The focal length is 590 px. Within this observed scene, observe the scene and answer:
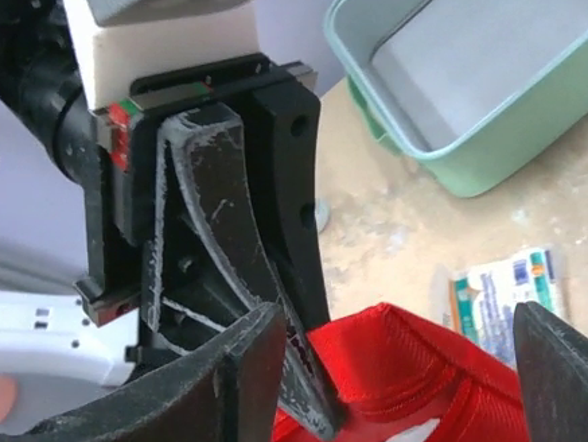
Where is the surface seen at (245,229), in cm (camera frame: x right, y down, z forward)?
(-1.4, 0.3, 19.1)

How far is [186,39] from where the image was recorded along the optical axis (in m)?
0.178

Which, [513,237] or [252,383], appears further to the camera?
[513,237]

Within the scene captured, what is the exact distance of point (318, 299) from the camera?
0.210 metres

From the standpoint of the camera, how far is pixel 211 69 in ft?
0.620

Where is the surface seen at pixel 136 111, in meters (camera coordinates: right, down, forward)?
(-0.041, -0.029, 0.170)

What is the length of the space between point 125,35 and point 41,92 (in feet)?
0.245

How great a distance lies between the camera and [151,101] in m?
0.174

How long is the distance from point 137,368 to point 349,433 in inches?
11.54

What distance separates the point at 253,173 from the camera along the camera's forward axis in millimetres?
199

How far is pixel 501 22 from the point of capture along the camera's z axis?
21.70 inches

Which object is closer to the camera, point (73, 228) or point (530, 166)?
point (530, 166)

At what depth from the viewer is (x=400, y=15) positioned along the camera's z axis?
62.9 cm

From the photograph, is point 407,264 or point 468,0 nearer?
point 407,264

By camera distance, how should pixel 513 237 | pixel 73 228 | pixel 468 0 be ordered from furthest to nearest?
pixel 73 228 > pixel 468 0 > pixel 513 237

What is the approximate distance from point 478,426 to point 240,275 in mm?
87

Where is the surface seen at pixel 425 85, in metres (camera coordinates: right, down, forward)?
(0.134, -0.137, 0.585)

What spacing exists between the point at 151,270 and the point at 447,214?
0.361 meters

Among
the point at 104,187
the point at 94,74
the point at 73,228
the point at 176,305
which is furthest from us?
the point at 73,228

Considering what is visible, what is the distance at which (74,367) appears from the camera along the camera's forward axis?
0.469 metres

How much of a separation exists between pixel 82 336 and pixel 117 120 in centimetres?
33.7

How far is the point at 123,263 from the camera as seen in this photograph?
8.68 inches
